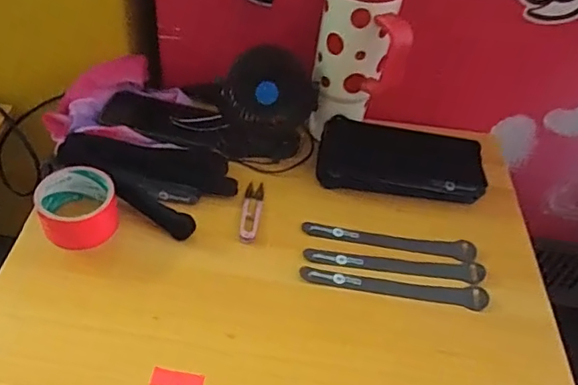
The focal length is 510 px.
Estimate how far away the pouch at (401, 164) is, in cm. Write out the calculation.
Opposite edges: (316, 154), (484, 172)
True size ~ 21.6 cm
Apparent size = sqrt((484 - 316)**2 + (172 - 154)**2) = 169 px
Depth = focal length * true size / apparent size = 510 * 21.6 / 169 = 65.2 cm
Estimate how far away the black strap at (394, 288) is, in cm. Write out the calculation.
Opposite edges: (301, 278), (489, 300)
True size ~ 20.4 cm
Apparent size = sqrt((489 - 301)**2 + (300 - 278)**2) = 189 px
Depth = focal length * true size / apparent size = 510 * 20.4 / 189 = 55.0 cm
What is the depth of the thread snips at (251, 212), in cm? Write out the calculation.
Opposite edges: (259, 183), (247, 243)
True size ~ 7.5 cm
Apparent size = sqrt((259 - 247)**2 + (243 - 183)**2) = 61 px
Depth = focal length * true size / apparent size = 510 * 7.5 / 61 = 62.7 cm
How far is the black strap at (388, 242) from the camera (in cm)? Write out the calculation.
Opposite edges: (301, 224), (476, 253)
True size ~ 20.7 cm
Apparent size = sqrt((476 - 301)**2 + (253 - 224)**2) = 177 px
Depth = focal length * true size / apparent size = 510 * 20.7 / 177 = 59.6 cm
